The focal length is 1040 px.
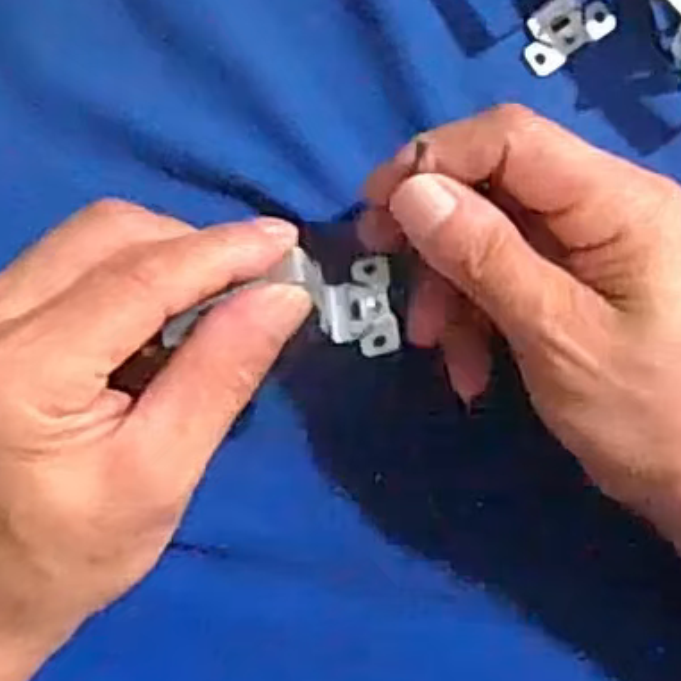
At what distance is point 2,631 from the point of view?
0.272m

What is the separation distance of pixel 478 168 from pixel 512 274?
30 mm

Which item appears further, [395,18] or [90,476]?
[395,18]

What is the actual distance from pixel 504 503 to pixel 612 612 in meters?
0.050

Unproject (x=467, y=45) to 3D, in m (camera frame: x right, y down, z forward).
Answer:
(0.042, -0.099, 0.340)

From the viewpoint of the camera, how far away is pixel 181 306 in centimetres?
26.0

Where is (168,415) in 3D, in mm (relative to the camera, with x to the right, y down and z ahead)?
(-43, 19, 266)

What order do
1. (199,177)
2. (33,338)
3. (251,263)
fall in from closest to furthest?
(33,338) → (251,263) → (199,177)

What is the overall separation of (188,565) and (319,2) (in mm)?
189

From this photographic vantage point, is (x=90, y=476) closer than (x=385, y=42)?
Yes

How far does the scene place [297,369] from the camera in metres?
0.340

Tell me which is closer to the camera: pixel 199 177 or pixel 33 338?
pixel 33 338

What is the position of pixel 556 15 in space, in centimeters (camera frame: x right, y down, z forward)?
(7.3, -11.0, 34.2)

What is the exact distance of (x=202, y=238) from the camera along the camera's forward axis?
26.9 centimetres

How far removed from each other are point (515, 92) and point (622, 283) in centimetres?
10.0

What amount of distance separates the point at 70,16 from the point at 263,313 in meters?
0.130

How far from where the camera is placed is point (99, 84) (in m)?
0.331

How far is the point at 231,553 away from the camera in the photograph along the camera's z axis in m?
0.350

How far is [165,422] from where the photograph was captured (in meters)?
0.266

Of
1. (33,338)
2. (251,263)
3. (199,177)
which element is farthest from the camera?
(199,177)

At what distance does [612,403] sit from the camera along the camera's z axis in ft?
0.911

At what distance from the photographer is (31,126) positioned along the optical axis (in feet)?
1.079

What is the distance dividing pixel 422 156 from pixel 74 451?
0.388 ft
